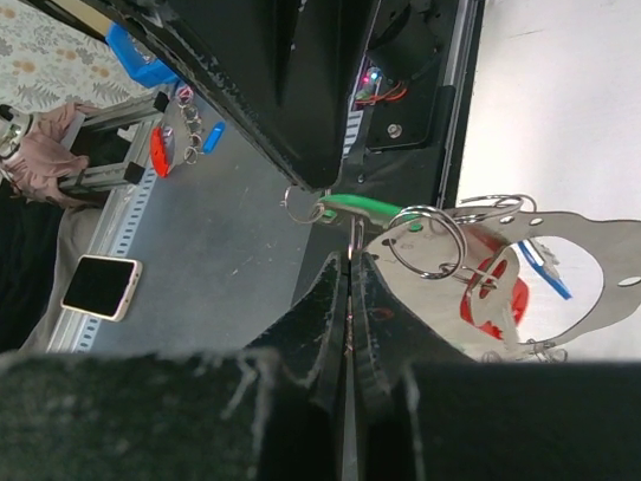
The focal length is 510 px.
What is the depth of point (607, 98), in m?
0.38
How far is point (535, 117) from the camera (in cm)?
41.0
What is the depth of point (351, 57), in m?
0.15
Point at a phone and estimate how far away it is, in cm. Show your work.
Position in the image: (105, 279)
Edges: (92, 316), (109, 258)
Span in the image = √((109 − 92)² + (316 − 258)²) = 60 px
Physical span ≈ 7.9 cm
Distance = focal length × physical span / span in the image = 510 × 7.9 / 60 = 67.2 cm
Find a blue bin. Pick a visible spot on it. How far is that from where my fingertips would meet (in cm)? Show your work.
Where the fingertips would meet: at (351, 263), depth ≈ 14.9 cm
Blue bin: at (143, 73), depth ≈ 79.1 cm
Ahead = object depth − fingertip depth = 79.1 − 14.9 = 64.2 cm
Right of the fingertips ≈ -32.9 cm
Down from the fingertips ≈ -21.7 cm
Straight-line distance = √(ahead² + right² + down²) = √(64.2² + (-32.9)² + (-21.7)²) = 75.3 cm
